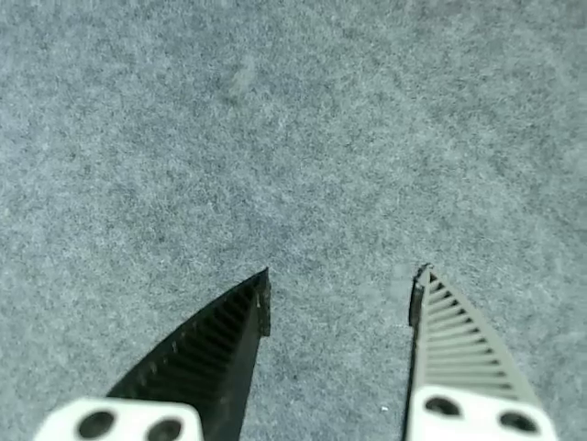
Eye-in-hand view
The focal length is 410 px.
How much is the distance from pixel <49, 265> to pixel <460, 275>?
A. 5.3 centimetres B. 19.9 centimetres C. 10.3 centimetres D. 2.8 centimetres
B. 19.9 centimetres
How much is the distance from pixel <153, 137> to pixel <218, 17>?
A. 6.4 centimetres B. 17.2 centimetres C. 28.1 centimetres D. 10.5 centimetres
A. 6.4 centimetres
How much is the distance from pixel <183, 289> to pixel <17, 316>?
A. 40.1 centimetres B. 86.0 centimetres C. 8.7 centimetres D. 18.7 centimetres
C. 8.7 centimetres
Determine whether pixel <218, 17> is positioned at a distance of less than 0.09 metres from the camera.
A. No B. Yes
A. No
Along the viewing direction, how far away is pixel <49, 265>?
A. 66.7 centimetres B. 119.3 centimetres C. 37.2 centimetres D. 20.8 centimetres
D. 20.8 centimetres
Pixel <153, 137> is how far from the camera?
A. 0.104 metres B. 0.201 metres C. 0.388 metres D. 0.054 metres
B. 0.201 metres
